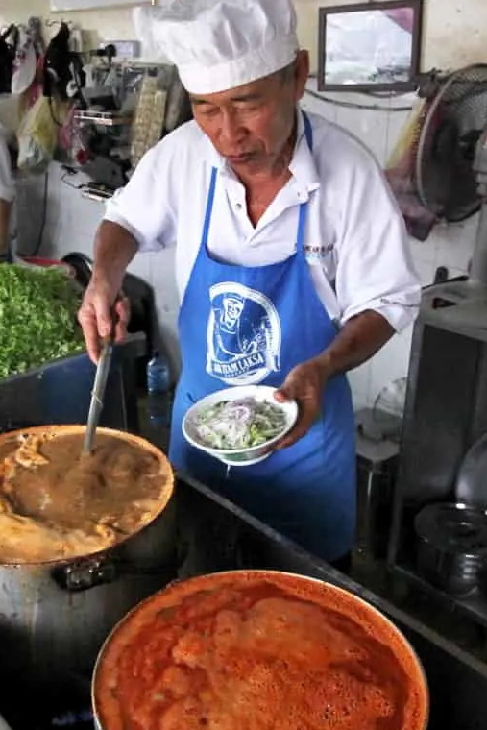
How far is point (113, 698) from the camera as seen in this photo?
1083 mm

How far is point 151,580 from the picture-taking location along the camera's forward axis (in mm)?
1383

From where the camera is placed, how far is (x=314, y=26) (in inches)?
142

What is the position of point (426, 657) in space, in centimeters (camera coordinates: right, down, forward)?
(27, 43, 124)

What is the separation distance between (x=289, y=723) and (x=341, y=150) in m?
1.34

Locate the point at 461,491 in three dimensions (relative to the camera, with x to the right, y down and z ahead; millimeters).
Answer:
(930, 546, 3642)

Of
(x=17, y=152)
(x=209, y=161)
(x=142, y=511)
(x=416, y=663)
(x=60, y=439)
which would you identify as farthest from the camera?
(x=17, y=152)

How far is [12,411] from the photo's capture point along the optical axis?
213 centimetres

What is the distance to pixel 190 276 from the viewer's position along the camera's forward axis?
2.13 metres

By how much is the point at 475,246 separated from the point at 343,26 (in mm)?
1113

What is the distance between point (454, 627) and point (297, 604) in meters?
2.41

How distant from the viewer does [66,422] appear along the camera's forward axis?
2308mm

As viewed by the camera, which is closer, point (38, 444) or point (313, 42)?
point (38, 444)

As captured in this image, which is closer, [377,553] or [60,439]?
[60,439]

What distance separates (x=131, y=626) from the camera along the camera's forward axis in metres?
1.20

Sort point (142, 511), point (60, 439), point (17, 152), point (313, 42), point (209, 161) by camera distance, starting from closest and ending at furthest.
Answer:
point (142, 511) < point (60, 439) < point (209, 161) < point (313, 42) < point (17, 152)

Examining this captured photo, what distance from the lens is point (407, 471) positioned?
3407 millimetres

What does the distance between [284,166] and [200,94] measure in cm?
29

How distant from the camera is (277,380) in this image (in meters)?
2.03

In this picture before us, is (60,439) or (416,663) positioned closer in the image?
(416,663)

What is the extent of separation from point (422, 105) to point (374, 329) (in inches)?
54.2

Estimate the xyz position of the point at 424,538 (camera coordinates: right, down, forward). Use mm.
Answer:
(704, 686, 3324)

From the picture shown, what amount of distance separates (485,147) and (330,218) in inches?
44.4
